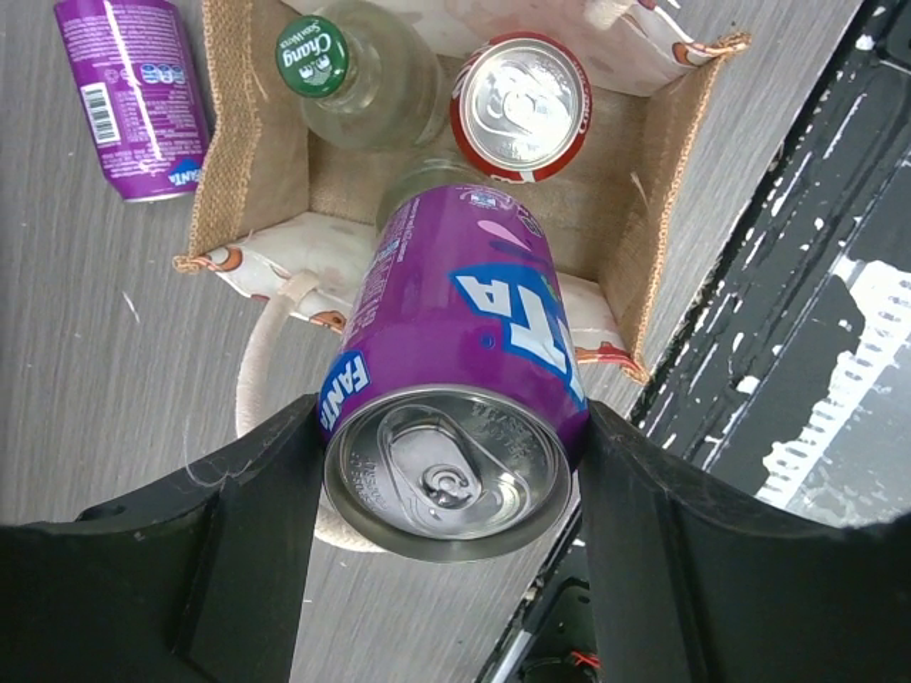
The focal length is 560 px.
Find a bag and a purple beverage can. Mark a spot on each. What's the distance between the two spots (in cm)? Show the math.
Bag: at (286, 202), depth ≈ 31.2 cm
Purple beverage can: at (453, 409), depth ≈ 11.1 cm
Offset in the image plane ≈ 13.1 cm
Depth offset = 31.2 - 11.1 = 20.1 cm
Straight-line distance = √(offset in the image plane² + depth offset²) = √(13.1² + 20.1²) = 24.0 cm
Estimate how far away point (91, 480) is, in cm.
47.6
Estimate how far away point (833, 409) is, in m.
0.39
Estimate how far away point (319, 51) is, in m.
0.19
